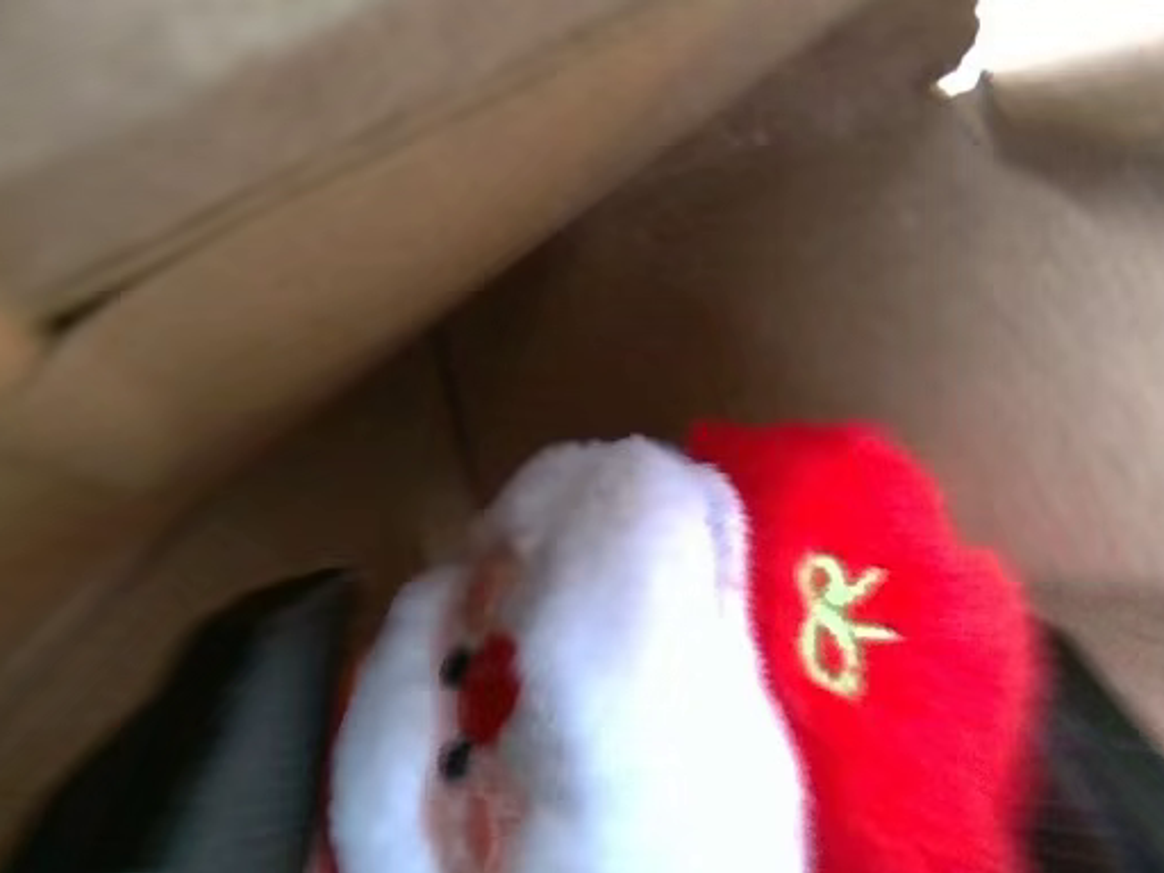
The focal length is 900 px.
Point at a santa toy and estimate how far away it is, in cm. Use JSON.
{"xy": [680, 767], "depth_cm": 6.4}
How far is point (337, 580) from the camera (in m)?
0.091
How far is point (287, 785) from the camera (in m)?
0.072
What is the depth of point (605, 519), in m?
0.076
